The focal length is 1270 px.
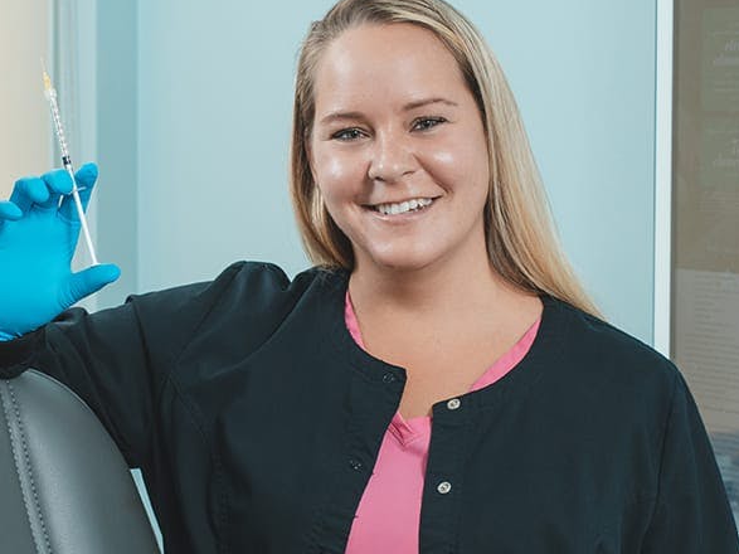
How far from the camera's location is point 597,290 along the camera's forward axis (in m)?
1.71

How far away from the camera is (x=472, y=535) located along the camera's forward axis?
117cm

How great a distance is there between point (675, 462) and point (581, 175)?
22.1 inches

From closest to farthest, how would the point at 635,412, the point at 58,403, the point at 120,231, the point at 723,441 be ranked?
the point at 58,403, the point at 635,412, the point at 723,441, the point at 120,231

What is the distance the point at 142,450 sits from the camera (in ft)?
4.35

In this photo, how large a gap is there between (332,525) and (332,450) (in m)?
0.07

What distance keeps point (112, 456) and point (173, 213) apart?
1113mm

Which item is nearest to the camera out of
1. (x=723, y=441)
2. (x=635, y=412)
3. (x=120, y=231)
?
(x=635, y=412)

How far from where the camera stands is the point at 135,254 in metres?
2.17

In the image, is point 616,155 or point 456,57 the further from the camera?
point 616,155

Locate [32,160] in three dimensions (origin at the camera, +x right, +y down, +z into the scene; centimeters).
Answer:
(-56, -19, 209)

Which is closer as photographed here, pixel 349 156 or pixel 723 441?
pixel 349 156

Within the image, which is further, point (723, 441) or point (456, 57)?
point (723, 441)

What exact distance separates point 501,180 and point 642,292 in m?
0.43

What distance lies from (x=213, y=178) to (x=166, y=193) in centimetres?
10

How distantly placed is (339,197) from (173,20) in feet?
3.07

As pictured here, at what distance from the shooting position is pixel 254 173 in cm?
204

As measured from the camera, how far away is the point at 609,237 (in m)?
1.69

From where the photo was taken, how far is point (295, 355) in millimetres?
1307

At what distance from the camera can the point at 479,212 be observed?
1.30m

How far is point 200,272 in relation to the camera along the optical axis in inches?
82.9

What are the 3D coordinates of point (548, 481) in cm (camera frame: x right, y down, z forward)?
(17, 19, 120)

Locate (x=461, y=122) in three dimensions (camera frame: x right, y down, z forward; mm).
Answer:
(90, -152, 1260)
